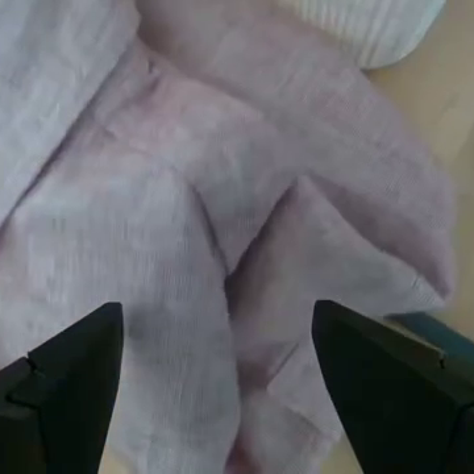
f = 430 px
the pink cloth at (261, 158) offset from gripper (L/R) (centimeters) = right by 1.2
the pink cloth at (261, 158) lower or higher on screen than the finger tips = higher
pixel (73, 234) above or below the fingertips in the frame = above
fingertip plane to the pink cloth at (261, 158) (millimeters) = 14
